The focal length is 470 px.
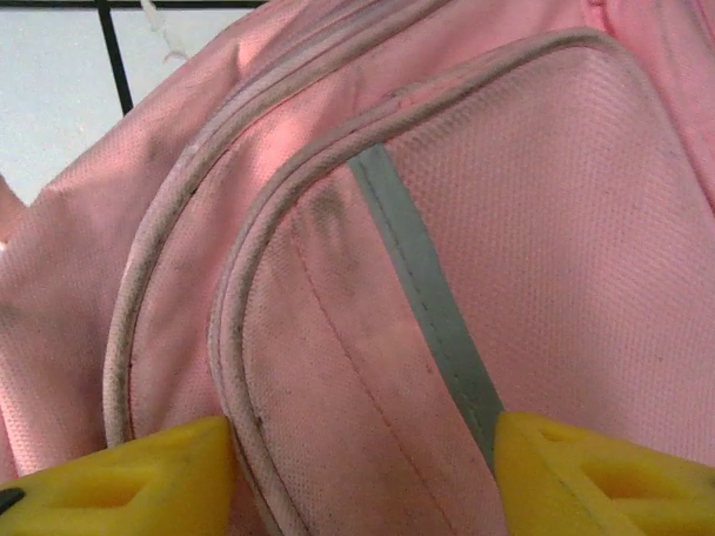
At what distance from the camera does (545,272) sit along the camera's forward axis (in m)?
0.126

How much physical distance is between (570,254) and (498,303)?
0.091ft

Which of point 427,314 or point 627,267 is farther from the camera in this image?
point 627,267

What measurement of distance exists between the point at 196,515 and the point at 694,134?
174mm

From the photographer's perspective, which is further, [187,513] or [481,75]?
[481,75]

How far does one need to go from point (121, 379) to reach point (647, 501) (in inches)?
3.60

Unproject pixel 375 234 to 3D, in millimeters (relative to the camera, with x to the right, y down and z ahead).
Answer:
(4, -8, 107)

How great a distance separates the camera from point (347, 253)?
104 millimetres

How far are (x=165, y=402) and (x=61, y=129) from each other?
0.108 m

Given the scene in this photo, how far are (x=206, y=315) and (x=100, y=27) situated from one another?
0.124 metres

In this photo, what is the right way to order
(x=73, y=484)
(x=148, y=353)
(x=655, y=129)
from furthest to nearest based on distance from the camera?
(x=655, y=129)
(x=148, y=353)
(x=73, y=484)

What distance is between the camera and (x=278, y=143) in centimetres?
10.9

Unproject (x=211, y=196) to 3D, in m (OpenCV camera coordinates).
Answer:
(-0.032, -0.016, 0.101)

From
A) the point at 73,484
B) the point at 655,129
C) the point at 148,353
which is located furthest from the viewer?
the point at 655,129

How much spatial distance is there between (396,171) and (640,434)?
0.106m

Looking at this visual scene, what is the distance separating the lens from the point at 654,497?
67 mm

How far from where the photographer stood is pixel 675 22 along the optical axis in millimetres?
147

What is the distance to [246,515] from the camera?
0.309 ft

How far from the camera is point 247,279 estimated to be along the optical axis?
95 millimetres

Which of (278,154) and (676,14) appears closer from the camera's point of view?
(278,154)

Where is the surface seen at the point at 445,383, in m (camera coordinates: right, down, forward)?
(0.021, 0.028, 0.111)

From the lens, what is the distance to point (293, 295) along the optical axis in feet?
0.326

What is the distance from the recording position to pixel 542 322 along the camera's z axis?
0.126m
